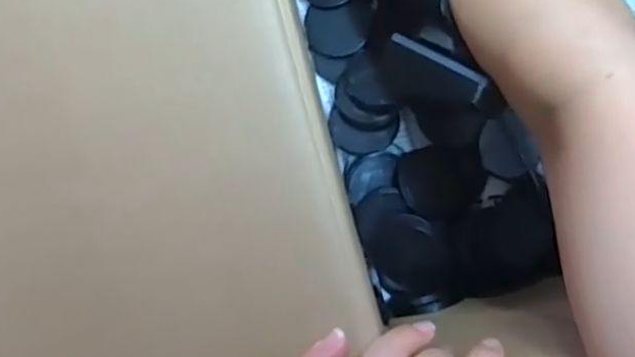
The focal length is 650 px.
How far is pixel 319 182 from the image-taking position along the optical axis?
288 millimetres

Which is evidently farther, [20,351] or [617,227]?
[20,351]

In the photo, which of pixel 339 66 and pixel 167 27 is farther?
pixel 339 66

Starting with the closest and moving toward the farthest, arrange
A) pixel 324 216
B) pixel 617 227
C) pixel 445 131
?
1. pixel 617 227
2. pixel 324 216
3. pixel 445 131

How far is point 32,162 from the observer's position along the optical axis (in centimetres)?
31.0

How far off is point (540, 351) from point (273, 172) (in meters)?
0.145

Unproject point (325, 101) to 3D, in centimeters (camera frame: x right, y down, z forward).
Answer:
(0.6, -5.8, 48.9)

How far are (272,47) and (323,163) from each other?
0.184 ft

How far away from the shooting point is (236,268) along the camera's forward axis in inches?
11.81

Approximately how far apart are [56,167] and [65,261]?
0.144ft

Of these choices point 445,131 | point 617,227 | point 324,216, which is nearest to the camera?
point 617,227

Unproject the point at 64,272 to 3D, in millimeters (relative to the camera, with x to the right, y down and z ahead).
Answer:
(-117, 44, 314)

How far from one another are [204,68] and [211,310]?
11.0 cm

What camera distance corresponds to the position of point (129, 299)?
31.0 cm

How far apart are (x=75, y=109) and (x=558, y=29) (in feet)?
0.712

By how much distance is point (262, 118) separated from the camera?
29.3 cm

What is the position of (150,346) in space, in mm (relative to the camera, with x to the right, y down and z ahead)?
(-76, 77, 309)

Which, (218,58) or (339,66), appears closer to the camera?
(218,58)

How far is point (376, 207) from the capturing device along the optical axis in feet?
1.523

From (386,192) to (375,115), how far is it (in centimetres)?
5.5

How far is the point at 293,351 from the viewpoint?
0.291 metres

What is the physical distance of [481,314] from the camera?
0.390 m

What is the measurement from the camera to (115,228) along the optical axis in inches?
12.21
